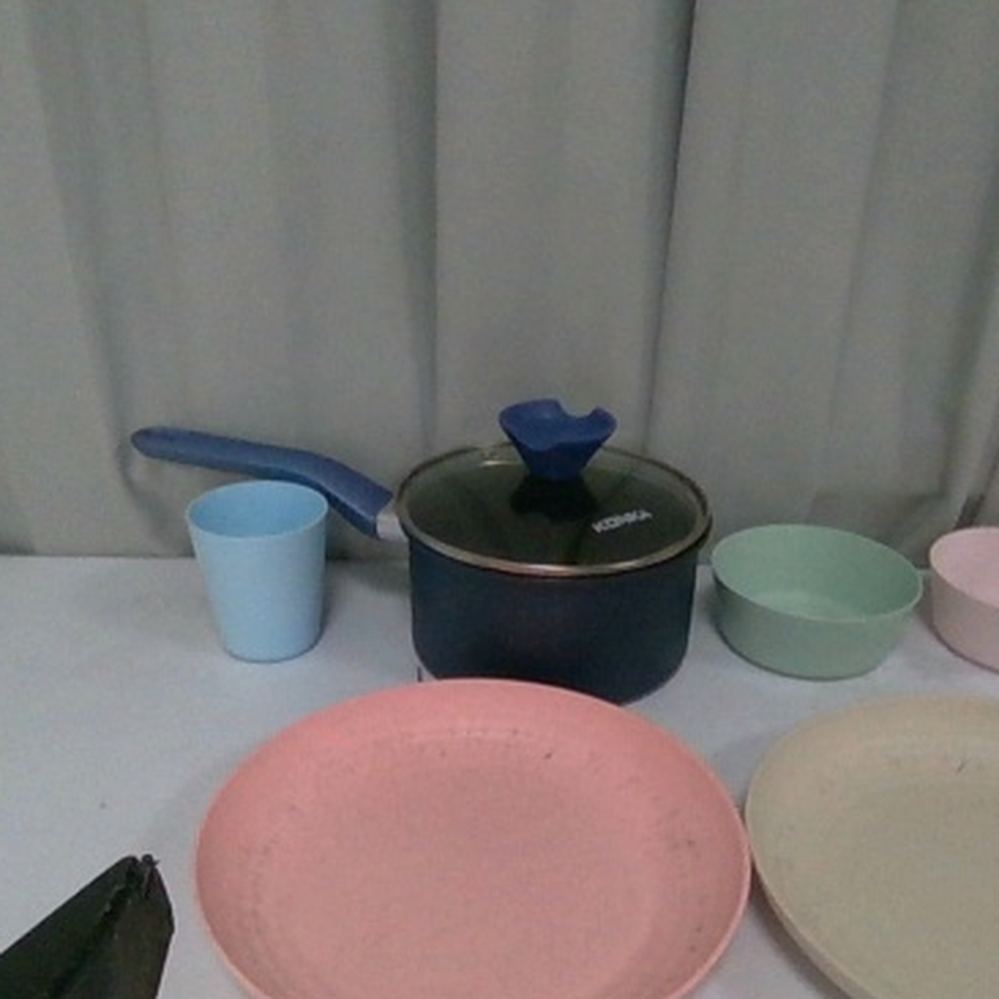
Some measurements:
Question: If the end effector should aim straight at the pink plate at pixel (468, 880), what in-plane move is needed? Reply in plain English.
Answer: To center the pink plate at pixel (468, 880) on the tool axis, the gripper moves 0.7 inches left and 9.9 inches down.

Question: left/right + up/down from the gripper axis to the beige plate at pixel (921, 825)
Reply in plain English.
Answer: The in-plane displacement from the gripper axis to the beige plate at pixel (921, 825) amounts to 7.5 inches right and 9.9 inches down.

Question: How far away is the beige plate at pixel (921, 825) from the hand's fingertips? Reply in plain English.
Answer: Straight-line range from the fingertips to the beige plate at pixel (921, 825): 17.4 inches.

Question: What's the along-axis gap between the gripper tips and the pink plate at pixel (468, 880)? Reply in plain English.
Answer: Along where the gripper points, the separation between its tips and the pink plate at pixel (468, 880) is 10.8 inches.

